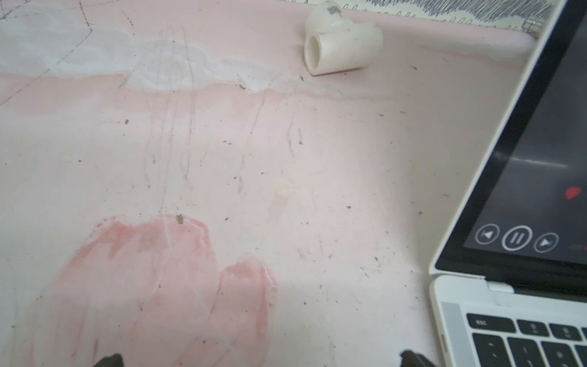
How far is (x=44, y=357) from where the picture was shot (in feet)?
0.349

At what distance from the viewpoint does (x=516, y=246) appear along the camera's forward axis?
17.0cm

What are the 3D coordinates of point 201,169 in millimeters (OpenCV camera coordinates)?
(-58, -8, 180)

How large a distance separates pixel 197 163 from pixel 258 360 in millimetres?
113

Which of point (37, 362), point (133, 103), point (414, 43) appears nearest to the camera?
point (37, 362)

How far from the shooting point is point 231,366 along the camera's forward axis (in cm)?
12.3

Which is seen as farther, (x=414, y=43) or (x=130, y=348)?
(x=414, y=43)

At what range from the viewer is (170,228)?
15.3 cm

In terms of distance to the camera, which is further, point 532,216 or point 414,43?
point 414,43

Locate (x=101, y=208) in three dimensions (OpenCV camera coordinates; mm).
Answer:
(-106, 13, 149)

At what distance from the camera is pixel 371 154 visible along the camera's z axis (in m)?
0.222

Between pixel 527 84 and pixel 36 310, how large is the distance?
0.747 ft

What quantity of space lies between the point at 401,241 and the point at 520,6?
0.433 meters

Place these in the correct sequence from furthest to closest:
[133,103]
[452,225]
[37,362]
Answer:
[133,103] > [452,225] > [37,362]

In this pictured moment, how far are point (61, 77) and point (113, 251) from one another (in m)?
0.140

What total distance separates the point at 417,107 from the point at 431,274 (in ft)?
0.478

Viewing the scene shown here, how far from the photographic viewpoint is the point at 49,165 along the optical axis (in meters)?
0.157

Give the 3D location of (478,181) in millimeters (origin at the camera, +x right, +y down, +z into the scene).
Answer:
(87, 0, 151)

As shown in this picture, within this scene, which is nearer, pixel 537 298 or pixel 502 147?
pixel 502 147

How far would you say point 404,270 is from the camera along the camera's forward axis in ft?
0.569

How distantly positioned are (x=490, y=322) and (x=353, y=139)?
0.434ft

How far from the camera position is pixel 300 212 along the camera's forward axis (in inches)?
7.05

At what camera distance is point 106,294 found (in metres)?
0.126
